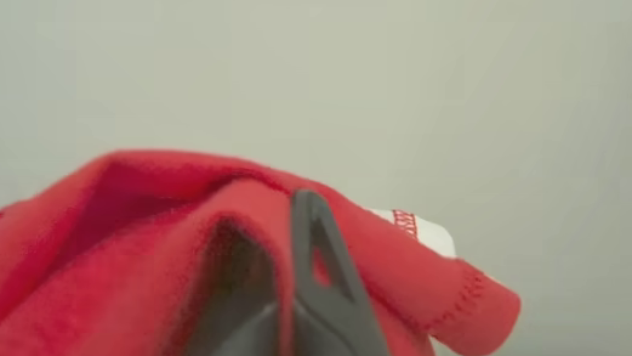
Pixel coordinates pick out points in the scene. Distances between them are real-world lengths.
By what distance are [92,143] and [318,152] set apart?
0.236 meters

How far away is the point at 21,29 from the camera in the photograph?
543 millimetres

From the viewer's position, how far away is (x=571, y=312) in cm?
84.6

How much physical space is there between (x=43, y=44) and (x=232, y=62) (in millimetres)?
178

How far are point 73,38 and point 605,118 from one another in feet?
2.047

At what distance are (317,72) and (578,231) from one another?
432 mm

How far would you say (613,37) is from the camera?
70.4 centimetres

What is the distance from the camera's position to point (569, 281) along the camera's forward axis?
2.701 ft

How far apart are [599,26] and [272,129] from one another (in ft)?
1.320

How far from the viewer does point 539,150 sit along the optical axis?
736 mm

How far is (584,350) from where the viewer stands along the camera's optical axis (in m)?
0.883

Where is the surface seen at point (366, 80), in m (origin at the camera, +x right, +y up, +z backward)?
(0.057, 0.107, -0.648)

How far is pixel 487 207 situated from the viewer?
74.6cm

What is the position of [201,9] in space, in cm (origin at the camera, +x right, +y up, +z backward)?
(-11.0, 16.5, -57.8)

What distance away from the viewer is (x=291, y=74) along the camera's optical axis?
0.624 m

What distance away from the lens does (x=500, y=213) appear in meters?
0.754

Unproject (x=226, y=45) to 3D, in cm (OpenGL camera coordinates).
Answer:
(-8.9, 13.4, -59.7)
